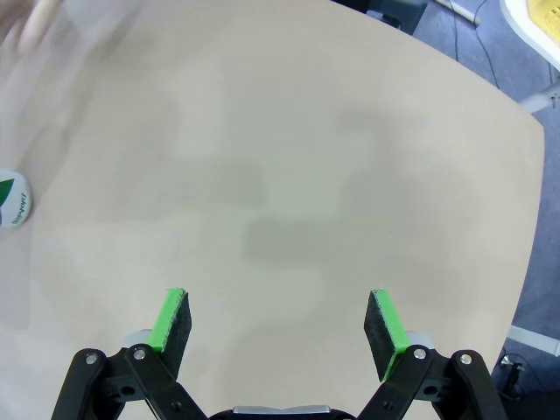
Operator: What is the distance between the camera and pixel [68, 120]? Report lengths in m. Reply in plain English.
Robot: Seen from the camera, pixel [68, 120] lies at a depth of 0.245 meters.
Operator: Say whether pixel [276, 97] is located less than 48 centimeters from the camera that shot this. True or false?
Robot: true
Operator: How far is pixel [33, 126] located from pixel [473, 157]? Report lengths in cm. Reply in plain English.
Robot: The real-world distance between pixel [33, 126] and pixel [473, 157] is approximately 45.2 centimeters.
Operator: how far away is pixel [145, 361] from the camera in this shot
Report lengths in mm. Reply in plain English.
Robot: The distance from the camera to pixel [145, 361] is 80 millimeters.
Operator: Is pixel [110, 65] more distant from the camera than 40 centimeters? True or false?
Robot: false
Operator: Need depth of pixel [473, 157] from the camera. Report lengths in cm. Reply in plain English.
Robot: From the lens, pixel [473, 157] is about 27.8 centimeters away.
